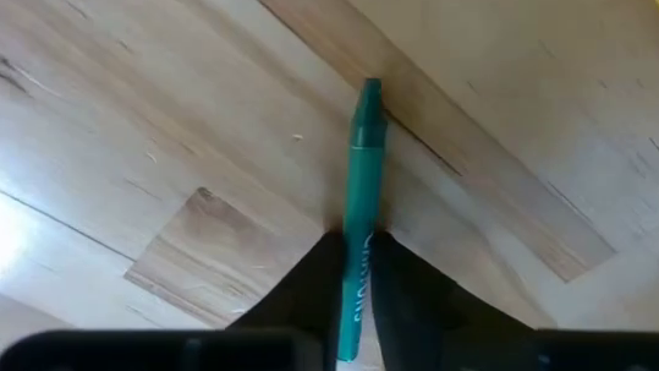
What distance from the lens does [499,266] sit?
0.109 m

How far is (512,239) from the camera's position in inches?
4.10

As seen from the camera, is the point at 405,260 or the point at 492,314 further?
the point at 405,260

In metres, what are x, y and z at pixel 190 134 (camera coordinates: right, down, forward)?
(-0.032, -0.012, 0.089)

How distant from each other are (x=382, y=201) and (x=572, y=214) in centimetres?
4.8

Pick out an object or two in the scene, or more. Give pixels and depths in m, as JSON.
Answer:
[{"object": "green crayon", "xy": [360, 187], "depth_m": 0.090}]

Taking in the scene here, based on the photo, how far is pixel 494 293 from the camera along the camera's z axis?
0.376 ft

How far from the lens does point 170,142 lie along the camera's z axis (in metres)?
0.091

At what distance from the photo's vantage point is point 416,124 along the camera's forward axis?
3.44 inches

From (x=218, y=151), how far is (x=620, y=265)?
0.111m

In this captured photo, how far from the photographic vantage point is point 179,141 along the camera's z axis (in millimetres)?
90

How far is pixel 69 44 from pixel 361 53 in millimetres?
59

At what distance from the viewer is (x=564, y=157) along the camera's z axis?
9.1cm

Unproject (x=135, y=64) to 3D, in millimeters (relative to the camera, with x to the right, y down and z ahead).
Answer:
(-40, -25, 81)

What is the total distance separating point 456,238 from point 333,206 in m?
0.034

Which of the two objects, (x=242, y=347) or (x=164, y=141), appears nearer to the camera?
(x=242, y=347)

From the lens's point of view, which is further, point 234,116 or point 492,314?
point 234,116

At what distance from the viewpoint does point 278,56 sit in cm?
8.0
